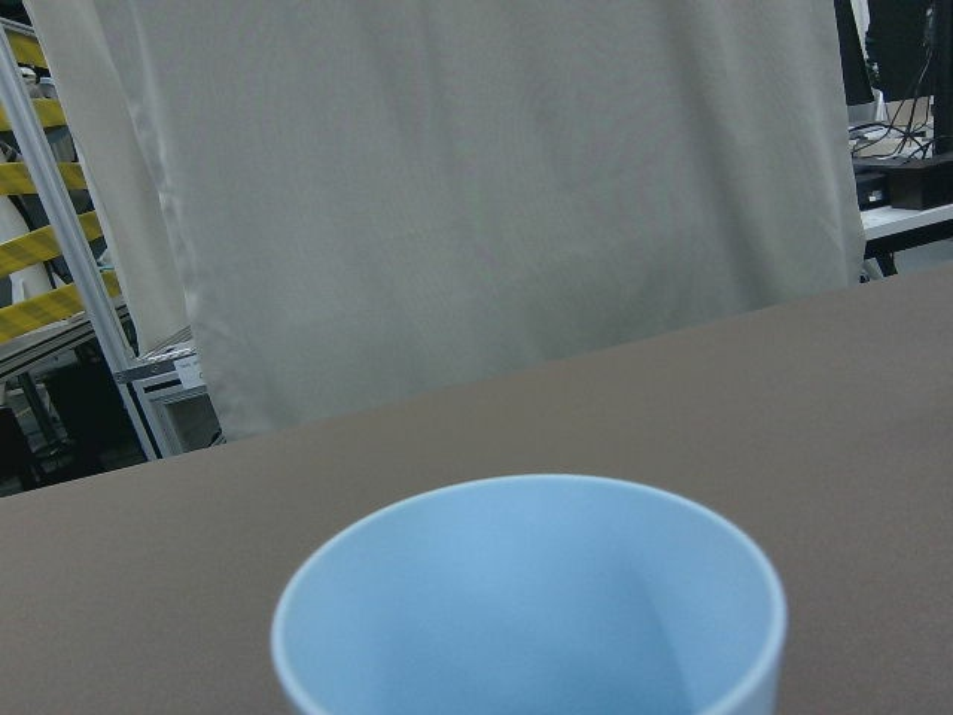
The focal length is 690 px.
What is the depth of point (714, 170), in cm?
104.4
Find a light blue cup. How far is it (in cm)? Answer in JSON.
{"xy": [533, 595], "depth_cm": 17.5}
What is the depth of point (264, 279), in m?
1.07
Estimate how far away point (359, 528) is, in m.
0.16
